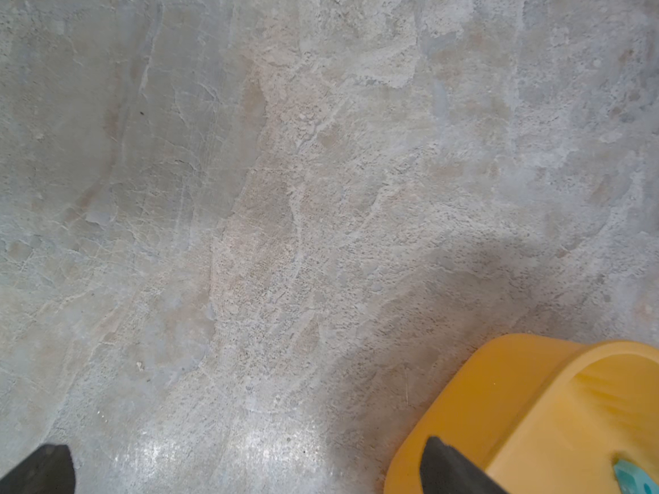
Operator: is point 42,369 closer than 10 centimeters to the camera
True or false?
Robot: false
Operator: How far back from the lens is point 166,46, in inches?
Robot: It's about 7.1 inches away.
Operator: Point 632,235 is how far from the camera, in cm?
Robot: Around 29.3 centimeters.
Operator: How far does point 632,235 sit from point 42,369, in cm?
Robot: That's roughly 36.1 centimeters.
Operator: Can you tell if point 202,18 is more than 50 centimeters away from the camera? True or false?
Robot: false
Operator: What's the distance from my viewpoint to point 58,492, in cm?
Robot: Somewhere near 7.7 centimeters.
